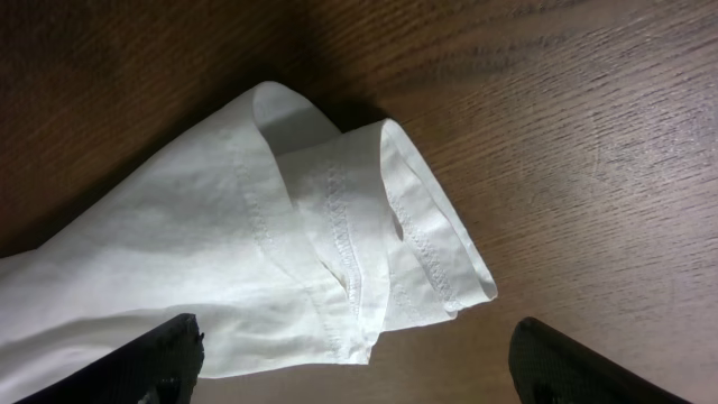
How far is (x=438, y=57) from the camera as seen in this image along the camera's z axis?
0.410 ft

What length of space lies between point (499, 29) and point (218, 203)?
4.92 inches

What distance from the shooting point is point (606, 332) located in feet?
0.624

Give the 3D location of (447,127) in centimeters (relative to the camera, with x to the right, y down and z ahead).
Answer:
(3.5, -2.8, 13.8)

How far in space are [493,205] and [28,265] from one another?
243mm

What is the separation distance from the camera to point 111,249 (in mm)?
174

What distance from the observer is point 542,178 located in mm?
146

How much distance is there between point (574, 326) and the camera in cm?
19.0

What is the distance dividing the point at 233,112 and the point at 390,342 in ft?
0.514

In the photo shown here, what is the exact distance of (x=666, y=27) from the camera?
112mm

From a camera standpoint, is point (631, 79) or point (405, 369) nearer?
point (631, 79)

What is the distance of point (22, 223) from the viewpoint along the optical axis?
0.197 m

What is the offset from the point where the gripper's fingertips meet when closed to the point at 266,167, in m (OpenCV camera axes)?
(-0.034, -0.047, 0.044)

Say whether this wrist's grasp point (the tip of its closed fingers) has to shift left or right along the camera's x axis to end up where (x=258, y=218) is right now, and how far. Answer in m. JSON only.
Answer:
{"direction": "left", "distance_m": 0.040}

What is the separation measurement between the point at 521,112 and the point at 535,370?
0.089 m

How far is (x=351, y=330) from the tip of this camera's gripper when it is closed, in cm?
10.4

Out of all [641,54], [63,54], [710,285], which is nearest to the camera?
[641,54]

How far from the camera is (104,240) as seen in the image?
173 millimetres

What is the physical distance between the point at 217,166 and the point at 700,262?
0.212 meters

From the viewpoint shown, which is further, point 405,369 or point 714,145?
point 405,369

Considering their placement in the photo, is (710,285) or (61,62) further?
(710,285)

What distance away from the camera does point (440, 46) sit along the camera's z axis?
0.123 m

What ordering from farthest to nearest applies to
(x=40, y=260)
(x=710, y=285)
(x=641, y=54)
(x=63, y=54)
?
(x=40, y=260), (x=710, y=285), (x=63, y=54), (x=641, y=54)

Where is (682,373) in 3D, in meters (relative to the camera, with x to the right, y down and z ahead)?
(0.182, 0.096, 0.201)

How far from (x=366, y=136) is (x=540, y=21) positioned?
0.218ft

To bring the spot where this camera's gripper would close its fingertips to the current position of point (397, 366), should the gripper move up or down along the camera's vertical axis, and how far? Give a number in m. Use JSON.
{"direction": "down", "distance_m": 0.069}

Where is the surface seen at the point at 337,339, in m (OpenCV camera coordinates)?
(-0.010, 0.076, 0.200)
